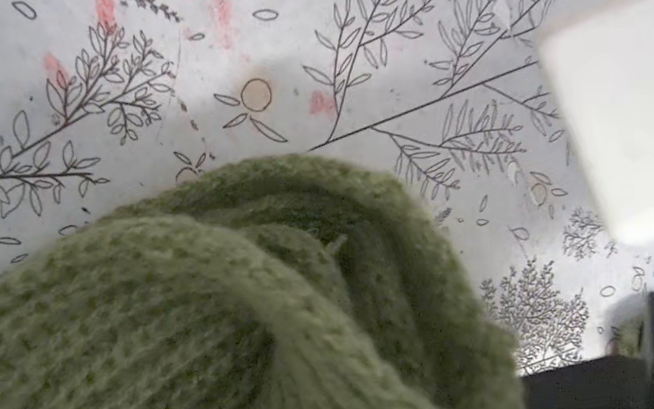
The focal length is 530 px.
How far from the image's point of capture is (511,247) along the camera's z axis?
19.3cm

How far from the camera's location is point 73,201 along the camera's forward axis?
0.385 feet

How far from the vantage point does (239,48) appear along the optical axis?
0.137 metres

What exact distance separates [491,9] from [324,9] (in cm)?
5.9

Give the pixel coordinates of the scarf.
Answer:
(42,403)

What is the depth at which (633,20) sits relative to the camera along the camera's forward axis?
7.3 cm

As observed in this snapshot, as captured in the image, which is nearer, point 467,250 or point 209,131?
point 209,131

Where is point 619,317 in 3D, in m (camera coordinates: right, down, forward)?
(0.109, 0.042, 0.225)

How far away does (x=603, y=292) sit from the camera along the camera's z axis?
21.9 centimetres

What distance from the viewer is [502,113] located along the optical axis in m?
0.186

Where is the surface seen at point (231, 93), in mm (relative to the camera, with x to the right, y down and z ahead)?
(-25, -26, 137)

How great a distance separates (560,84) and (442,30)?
0.322 feet

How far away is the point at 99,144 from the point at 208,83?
1.21 inches

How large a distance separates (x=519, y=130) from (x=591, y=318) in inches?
3.01

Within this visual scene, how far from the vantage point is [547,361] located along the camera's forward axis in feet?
0.677

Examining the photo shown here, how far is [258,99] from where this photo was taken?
141 mm

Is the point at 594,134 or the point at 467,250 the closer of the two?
the point at 594,134
